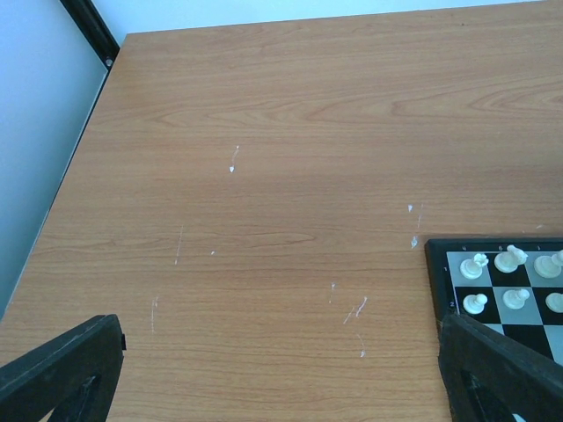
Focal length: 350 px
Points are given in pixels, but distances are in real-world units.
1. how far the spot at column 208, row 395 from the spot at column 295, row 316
Best guess: 10.2 centimeters.
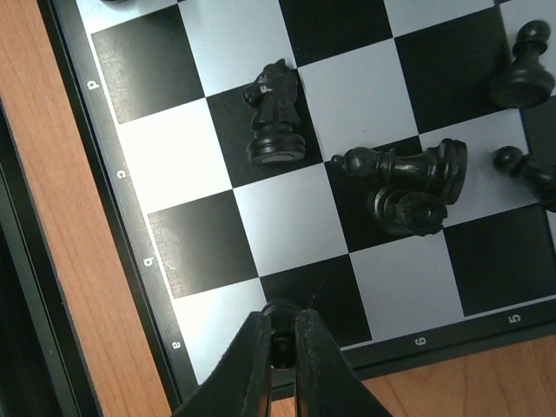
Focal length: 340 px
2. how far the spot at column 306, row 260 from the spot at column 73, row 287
Best guess: 9.8 centimeters.
